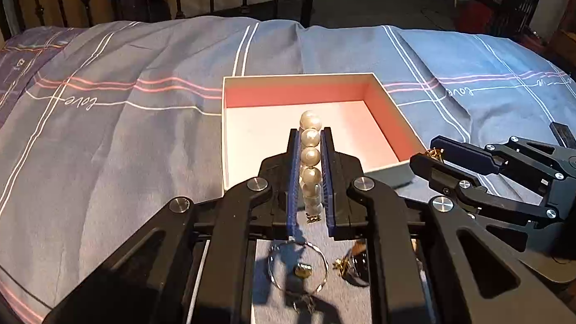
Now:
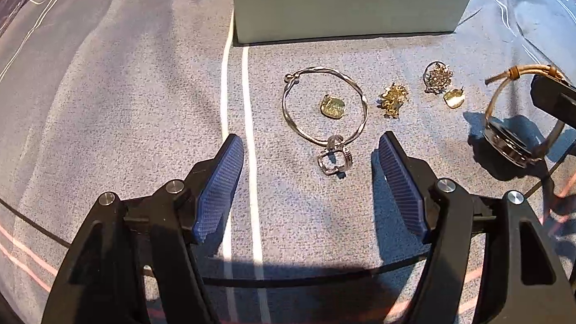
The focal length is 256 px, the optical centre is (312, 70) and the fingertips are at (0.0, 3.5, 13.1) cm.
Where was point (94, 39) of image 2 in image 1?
[105, 186]
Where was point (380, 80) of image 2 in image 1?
[339, 245]
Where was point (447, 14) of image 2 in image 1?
[403, 175]
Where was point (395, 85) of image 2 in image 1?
[350, 253]
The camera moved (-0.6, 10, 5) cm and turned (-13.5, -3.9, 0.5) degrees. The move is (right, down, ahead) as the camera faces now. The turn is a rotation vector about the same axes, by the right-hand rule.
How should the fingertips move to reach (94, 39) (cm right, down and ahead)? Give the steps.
Same point in image 1: (105, 186)
Lens distortion: too large to triangulate
Estimated depth ≈ 16.2 cm
Right of the camera ≈ -19.1 cm
Down from the camera ≈ -2.7 cm
Offset = (right, down, depth) - fingertips = (-19.1, -2.7, 16.2) - (0.0, 3.5, 13.1) = (-19.1, -6.2, 3.1) cm
Between the fingers? no
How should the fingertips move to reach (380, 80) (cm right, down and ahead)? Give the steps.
Same point in image 1: (339, 245)
Lens distortion: too large to triangulate
Estimated depth ≈ 16.6 cm
Right of the camera = (x - centre x) * depth / focal length = (380 - 312) * 16.6 / 256 = 4.4 cm
Down from the camera = (y - centre y) * depth / focal length = (80 - 70) * 16.6 / 256 = 0.6 cm
Offset = (right, down, depth) - fingertips = (4.4, 0.6, 16.6) - (0.0, 3.5, 13.1) = (4.4, -2.9, 3.5) cm
Between the fingers? no
